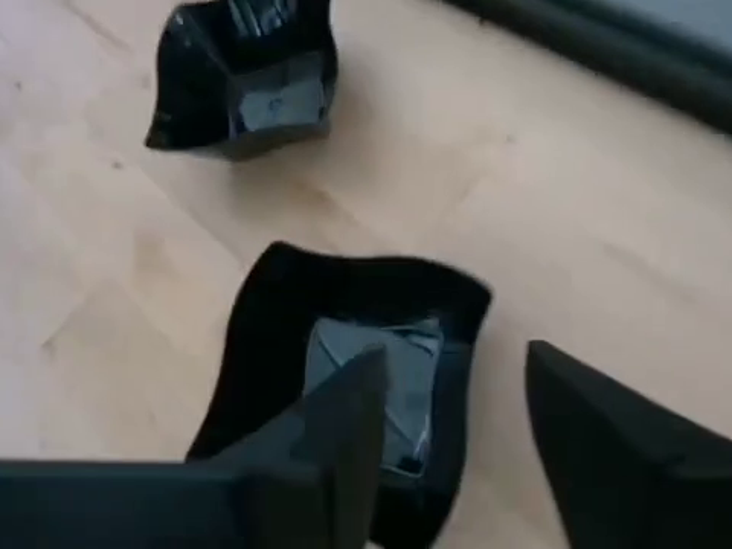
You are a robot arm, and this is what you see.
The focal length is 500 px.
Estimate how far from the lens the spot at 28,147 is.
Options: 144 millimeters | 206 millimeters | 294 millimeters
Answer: 294 millimeters
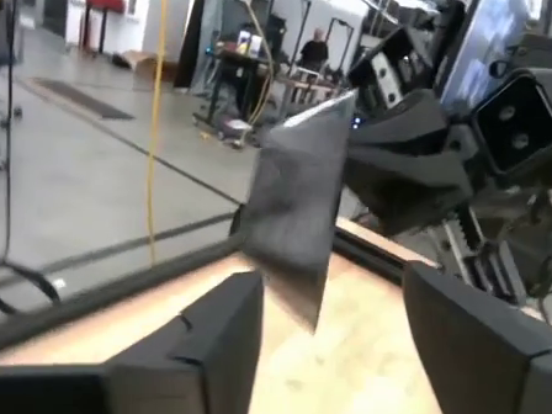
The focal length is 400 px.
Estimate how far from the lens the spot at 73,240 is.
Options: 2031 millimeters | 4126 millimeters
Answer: 2031 millimeters
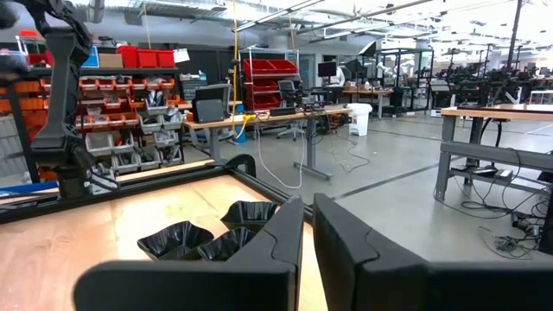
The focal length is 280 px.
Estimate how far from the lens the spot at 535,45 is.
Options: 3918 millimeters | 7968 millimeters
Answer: 3918 millimeters
